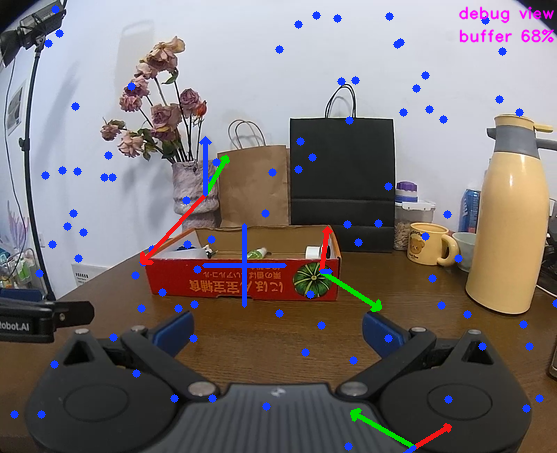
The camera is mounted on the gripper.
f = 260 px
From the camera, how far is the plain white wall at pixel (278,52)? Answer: 60.2 cm, roughly.
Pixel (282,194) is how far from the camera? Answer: Estimated at 67.6 cm.
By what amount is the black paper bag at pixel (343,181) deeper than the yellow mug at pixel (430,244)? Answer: 8.7 cm farther.
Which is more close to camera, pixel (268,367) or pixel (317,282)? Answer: Pixel (268,367), I think.
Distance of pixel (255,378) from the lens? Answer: About 24.7 cm from the camera.
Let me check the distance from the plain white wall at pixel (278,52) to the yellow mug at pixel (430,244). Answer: 67.2 cm or so.
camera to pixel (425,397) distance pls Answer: 4.8 cm or so.
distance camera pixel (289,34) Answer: It's roughly 57.4 cm from the lens.
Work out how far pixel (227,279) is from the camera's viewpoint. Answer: Approximately 40.1 cm.
